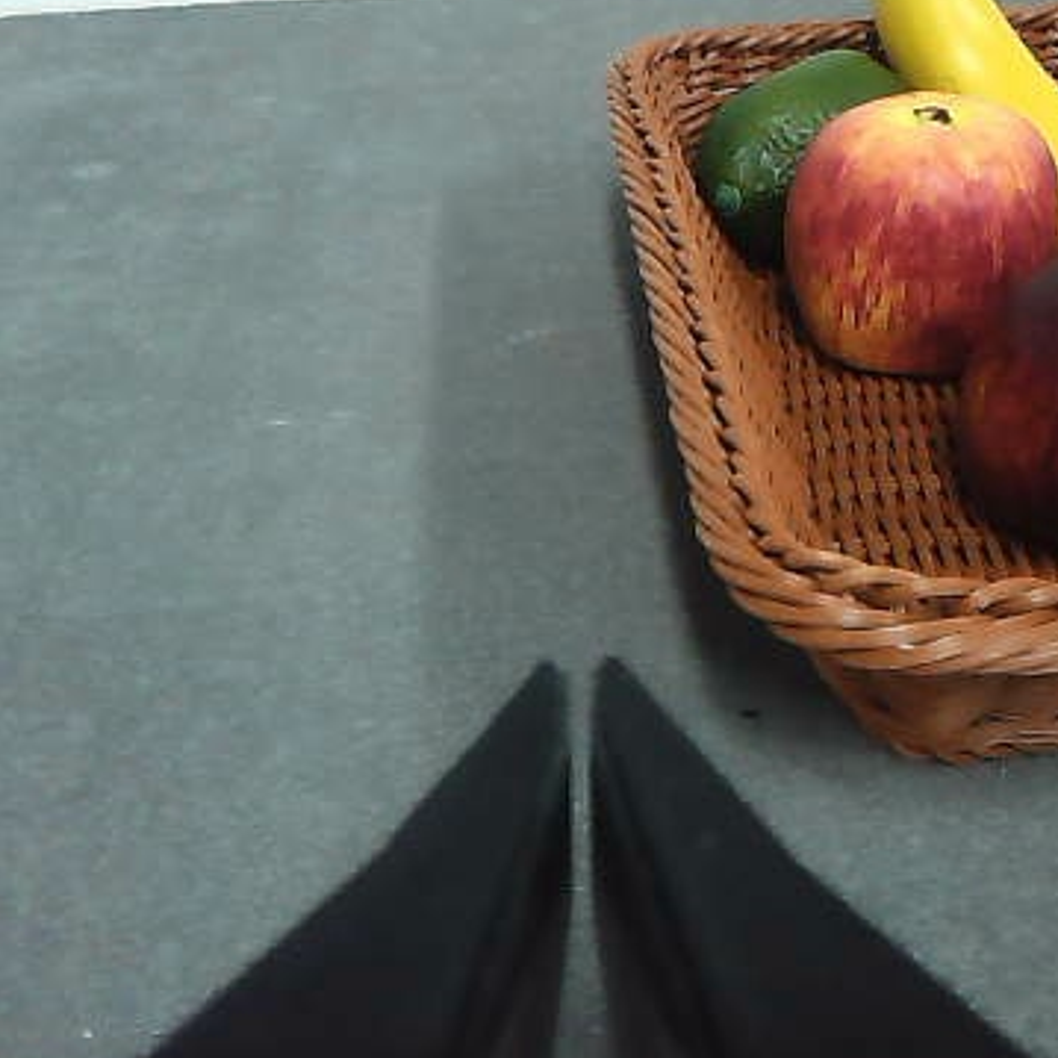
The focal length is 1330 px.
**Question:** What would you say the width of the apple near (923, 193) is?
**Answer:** Probably around 6.7cm.

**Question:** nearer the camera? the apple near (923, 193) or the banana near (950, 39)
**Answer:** The apple is nearer.

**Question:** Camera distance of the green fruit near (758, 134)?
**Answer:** About 39.0cm.

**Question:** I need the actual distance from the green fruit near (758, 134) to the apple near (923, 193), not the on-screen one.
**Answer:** It's about 8.0cm.

